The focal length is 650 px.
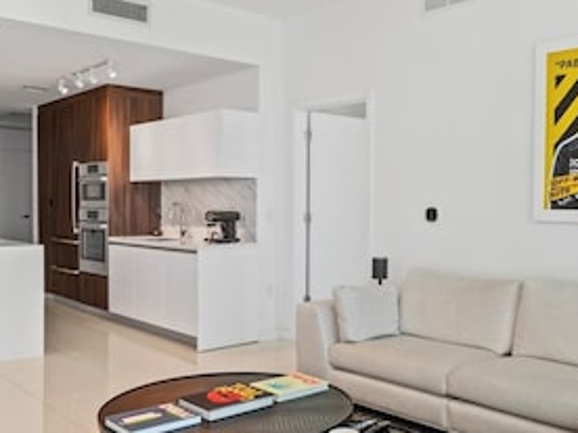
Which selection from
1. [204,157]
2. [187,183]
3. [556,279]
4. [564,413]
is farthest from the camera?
[187,183]

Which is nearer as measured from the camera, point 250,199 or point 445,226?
point 445,226

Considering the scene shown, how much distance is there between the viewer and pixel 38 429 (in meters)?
3.77

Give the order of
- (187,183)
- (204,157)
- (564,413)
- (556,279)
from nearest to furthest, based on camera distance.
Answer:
1. (564,413)
2. (556,279)
3. (204,157)
4. (187,183)

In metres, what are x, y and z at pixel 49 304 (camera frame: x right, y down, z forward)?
(-2.93, 1.08, 8.39)

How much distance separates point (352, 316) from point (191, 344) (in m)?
2.36

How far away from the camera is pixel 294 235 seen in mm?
5767

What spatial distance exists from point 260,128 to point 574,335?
3.46m

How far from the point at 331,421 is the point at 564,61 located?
8.16ft

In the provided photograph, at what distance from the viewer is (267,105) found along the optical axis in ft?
19.4

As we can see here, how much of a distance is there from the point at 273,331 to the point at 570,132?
11.0ft

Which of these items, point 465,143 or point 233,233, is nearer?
point 465,143

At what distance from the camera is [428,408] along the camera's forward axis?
3.44 metres

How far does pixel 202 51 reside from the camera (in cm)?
541

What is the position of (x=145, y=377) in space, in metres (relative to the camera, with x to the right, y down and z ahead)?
(-1.02, 1.16, 4.85)

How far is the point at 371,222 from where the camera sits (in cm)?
497

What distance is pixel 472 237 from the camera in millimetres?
4240

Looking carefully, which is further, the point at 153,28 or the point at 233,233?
the point at 233,233

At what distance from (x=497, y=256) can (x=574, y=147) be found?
85cm

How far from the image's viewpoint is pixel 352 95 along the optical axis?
5.14 m

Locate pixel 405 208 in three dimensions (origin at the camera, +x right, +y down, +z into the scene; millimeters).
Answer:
(858, -63, 4714)

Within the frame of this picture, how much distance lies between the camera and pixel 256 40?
576 centimetres

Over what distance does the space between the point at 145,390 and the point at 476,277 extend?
2.14 metres
